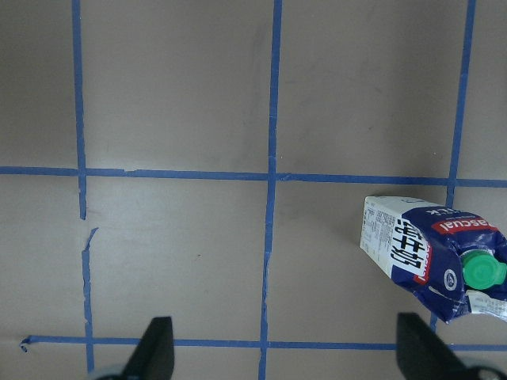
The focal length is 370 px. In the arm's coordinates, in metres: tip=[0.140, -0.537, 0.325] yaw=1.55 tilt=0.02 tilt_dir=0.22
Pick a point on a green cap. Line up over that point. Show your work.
Green cap: at (485, 272)
Where the gripper would land: (264, 206)
Error right in the picture ≈ 0.179 m
Error up in the picture ≈ -0.028 m
Picture right, in the arm's axes = (cos(yaw), sin(yaw)) = (cos(1.55), sin(1.55)) = (0.021, 1.000)
Picture up, in the arm's axes = (-sin(yaw), cos(yaw)) = (-1.000, 0.021)
Move = error right · picture right + error up · picture up = 0.179 · (0.021, 1.000) + (-0.028) · (-1.000, 0.021) = (0.032, 0.178) m
New position = tip + move = (0.140, -0.537) + (0.032, 0.178) = (0.172, -0.359) m
Distance to move = √(0.032² + 0.178²) = 0.181 m
Lined up before moving (within 0.02 m)? 0.181 ≥ 0.02, so no
